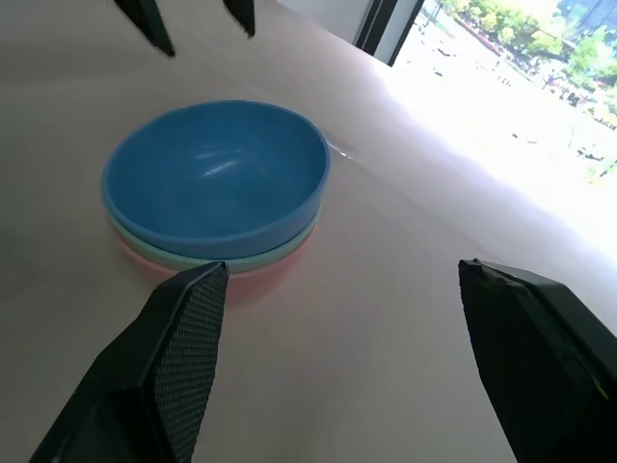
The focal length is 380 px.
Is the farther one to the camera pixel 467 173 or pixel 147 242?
pixel 467 173

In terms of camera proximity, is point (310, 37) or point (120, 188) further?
point (310, 37)

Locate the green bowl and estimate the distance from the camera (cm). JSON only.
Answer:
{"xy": [288, 243], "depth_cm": 23.9}

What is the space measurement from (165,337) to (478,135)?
0.658 m

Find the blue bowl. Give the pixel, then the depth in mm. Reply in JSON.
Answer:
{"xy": [217, 177], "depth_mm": 308}

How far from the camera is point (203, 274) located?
86mm

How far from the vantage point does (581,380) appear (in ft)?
0.188

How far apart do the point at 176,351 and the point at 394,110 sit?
1.879 ft

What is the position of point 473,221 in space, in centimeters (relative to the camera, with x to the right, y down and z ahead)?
(19.8, -1.1, 43.9)

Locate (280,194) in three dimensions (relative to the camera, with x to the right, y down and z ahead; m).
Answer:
(-0.018, -0.029, 0.304)

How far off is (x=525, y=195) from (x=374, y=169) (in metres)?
0.245

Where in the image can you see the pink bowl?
(260, 281)

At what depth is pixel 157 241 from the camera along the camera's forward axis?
205 millimetres

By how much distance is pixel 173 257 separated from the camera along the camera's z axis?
0.686 feet

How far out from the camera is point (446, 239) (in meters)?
0.398

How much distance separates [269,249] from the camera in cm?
22.9

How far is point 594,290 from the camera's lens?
426 mm

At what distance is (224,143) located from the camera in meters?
0.308

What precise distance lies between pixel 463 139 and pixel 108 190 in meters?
0.530
